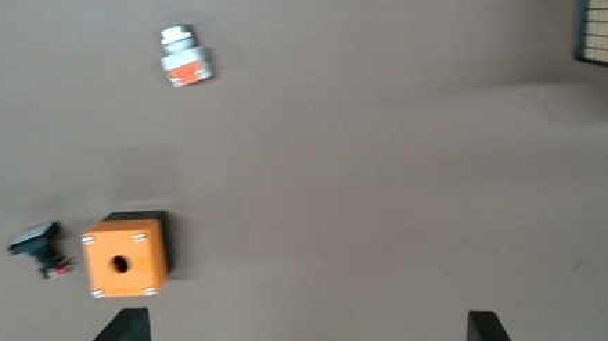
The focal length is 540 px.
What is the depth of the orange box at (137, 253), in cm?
56.6
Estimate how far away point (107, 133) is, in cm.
61.7
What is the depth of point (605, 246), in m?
0.631
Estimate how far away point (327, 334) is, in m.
0.667
